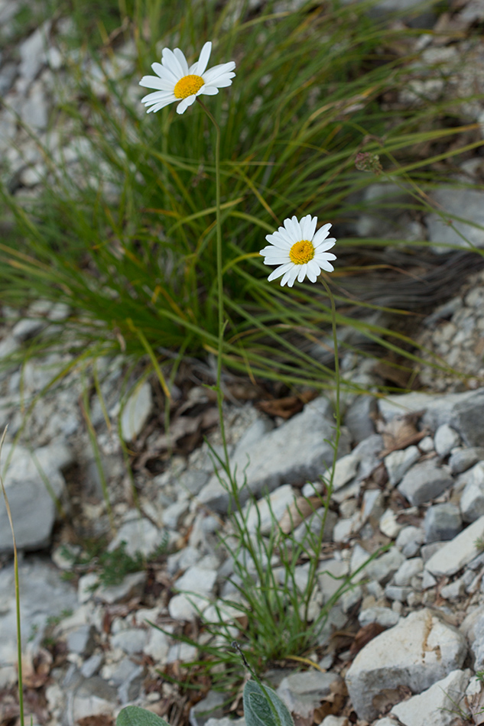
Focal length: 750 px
1. Okay, and how long is the white daisy flower at (184, 79)?
A: 11 millimeters
B: 21 millimeters
C: 42 millimeters
C: 42 millimeters
2. Let me know the depth of the green flower stem at (218, 280).
A: 2521 millimeters
B: 664 millimeters
C: 341 millimeters
D: 1294 millimeters
C: 341 millimeters
3. Of the white daisy flower at (184, 79) and the white limestone rock at (404, 659), which lies nearer to the camera?
A: the white daisy flower
B: the white limestone rock
A: the white daisy flower
